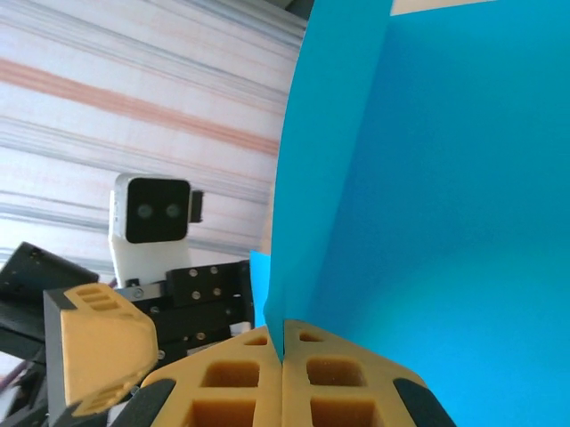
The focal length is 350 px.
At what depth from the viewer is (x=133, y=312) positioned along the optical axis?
0.464ft

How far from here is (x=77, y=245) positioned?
62.0 cm

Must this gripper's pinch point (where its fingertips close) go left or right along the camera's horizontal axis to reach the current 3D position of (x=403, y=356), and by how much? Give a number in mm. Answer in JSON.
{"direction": "right", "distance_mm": 54}

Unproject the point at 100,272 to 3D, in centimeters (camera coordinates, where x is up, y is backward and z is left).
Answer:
(-11.2, -63.9, 33.5)

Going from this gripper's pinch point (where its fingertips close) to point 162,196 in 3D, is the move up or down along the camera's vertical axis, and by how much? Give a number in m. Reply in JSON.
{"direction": "up", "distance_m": 0.043}

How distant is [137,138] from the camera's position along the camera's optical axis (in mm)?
635

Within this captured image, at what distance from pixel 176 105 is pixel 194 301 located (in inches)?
20.36

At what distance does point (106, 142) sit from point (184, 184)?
18.73 inches

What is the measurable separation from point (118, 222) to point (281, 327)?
16.8 cm

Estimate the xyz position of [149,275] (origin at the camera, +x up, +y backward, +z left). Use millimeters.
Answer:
(-42, -227, 87)

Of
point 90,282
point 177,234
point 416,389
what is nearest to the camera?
point 416,389

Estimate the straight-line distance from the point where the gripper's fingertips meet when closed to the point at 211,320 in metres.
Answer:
0.153

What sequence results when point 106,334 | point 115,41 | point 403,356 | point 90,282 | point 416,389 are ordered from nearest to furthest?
1. point 416,389
2. point 106,334
3. point 403,356
4. point 90,282
5. point 115,41

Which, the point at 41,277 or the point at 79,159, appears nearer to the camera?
the point at 41,277

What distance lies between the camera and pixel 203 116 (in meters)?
0.673

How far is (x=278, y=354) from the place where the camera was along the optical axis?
0.072 metres

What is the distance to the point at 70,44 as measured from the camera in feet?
1.905

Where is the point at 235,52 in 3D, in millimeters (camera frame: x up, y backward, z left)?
(310, -682, 92)

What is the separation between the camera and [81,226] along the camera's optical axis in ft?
2.028

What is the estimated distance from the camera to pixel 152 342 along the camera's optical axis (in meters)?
0.132

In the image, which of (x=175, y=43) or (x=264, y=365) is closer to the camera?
(x=264, y=365)

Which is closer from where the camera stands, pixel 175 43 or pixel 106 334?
pixel 106 334

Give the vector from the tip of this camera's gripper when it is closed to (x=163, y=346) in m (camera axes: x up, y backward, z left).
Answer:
(-0.047, -0.116, 0.073)

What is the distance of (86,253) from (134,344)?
578mm

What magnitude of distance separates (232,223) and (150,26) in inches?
15.42

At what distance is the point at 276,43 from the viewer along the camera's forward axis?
0.709m

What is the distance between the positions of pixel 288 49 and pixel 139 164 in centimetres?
37.7
